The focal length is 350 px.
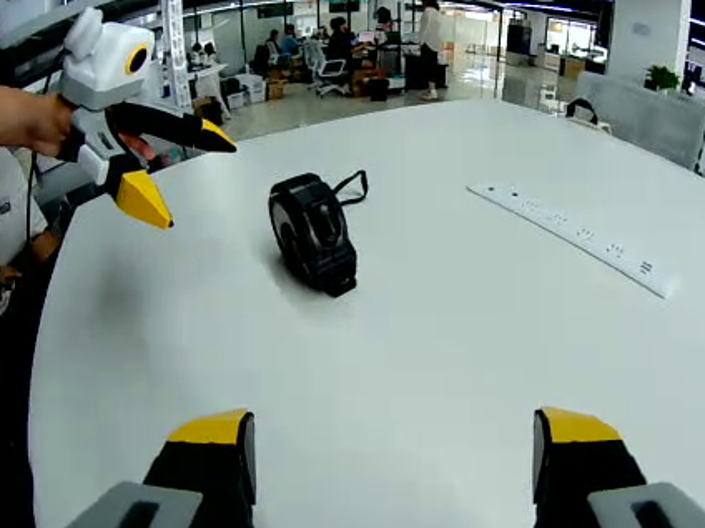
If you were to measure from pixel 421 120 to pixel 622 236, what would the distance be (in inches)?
21.22

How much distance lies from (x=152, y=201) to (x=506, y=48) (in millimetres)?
6564

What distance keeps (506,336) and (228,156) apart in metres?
0.582

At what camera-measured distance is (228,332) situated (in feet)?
0.899

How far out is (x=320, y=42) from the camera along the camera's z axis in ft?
14.184

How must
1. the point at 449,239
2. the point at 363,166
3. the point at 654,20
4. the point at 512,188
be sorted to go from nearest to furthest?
1. the point at 449,239
2. the point at 512,188
3. the point at 363,166
4. the point at 654,20

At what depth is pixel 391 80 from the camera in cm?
422.4

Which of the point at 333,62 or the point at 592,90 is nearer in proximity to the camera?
the point at 592,90

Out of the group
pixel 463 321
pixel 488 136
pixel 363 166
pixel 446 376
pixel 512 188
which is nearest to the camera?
pixel 446 376

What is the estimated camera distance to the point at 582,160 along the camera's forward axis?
1.772 feet

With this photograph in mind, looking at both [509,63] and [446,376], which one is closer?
[446,376]

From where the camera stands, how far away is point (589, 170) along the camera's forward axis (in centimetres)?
50.3

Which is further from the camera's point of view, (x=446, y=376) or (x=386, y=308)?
(x=386, y=308)

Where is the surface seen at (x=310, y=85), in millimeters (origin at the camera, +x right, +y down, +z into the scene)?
(-728, -2766, 4971)

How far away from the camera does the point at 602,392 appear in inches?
7.56

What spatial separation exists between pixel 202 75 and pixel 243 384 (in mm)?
4129

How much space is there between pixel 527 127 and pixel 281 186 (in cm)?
68.0

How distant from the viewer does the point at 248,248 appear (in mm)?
370

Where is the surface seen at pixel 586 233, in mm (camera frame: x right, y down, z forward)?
(273, -34, 347)

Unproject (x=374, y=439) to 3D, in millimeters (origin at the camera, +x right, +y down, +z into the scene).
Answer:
(11, 107, 195)

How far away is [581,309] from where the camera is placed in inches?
10.14

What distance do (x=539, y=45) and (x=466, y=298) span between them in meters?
6.625

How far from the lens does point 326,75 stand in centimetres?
423.9
